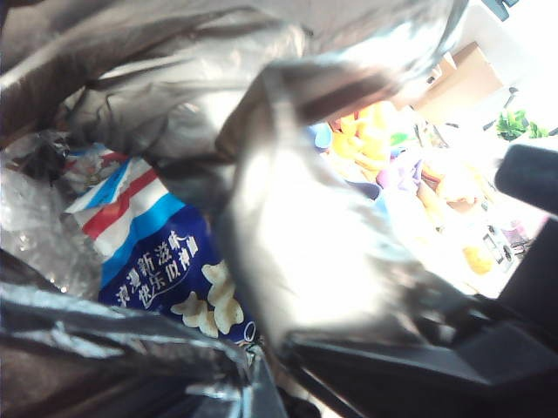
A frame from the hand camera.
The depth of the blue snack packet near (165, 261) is 201mm.
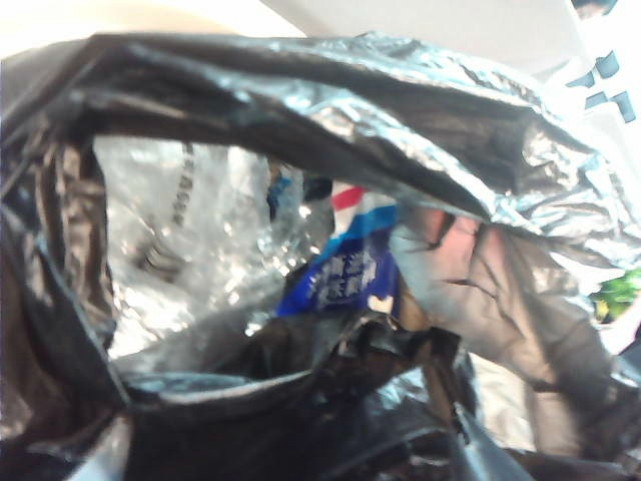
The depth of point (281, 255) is 178mm.
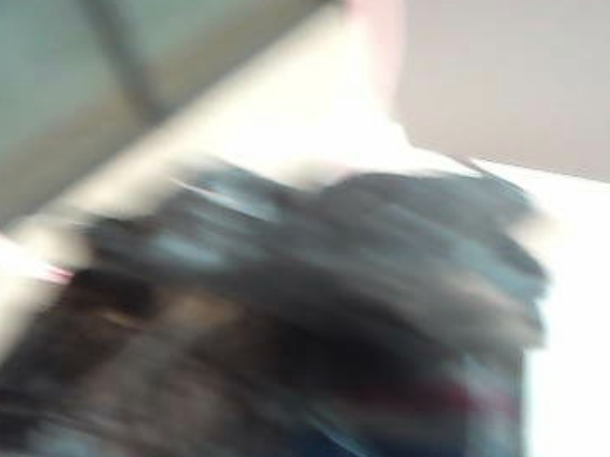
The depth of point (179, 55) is 3083mm.
